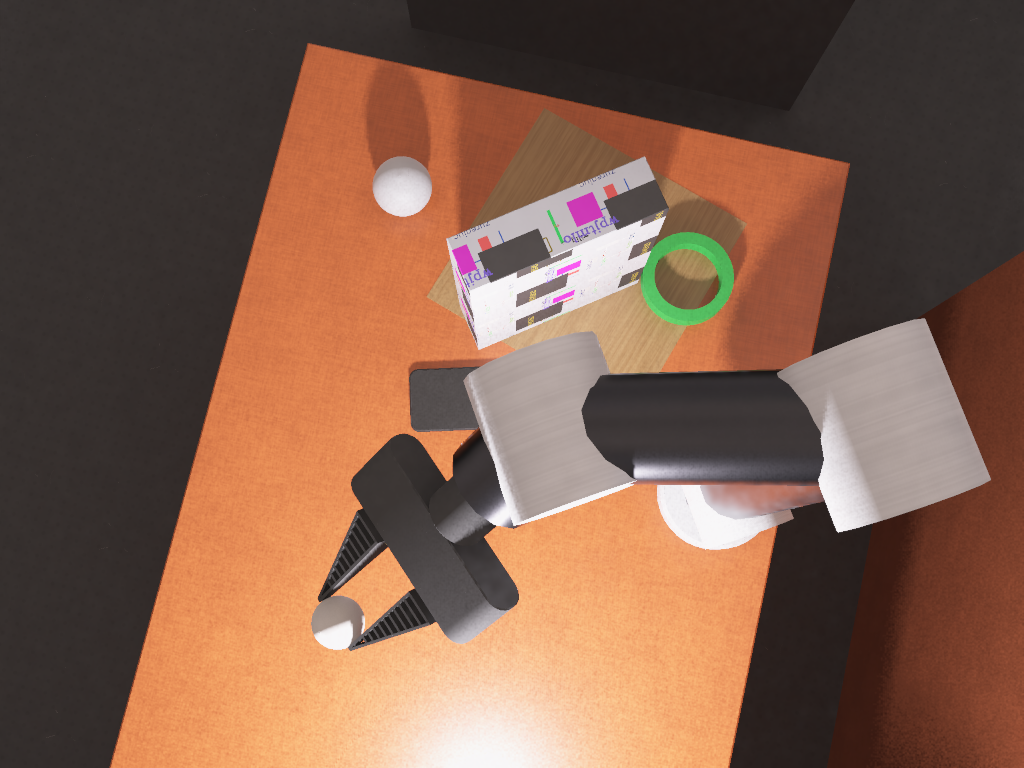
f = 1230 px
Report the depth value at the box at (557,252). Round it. 1.1 metres
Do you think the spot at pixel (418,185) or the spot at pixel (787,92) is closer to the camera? the spot at pixel (418,185)
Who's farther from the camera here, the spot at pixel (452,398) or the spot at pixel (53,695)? the spot at pixel (53,695)
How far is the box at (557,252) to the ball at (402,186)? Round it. 0.3 metres
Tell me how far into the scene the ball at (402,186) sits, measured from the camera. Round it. 1.3 metres
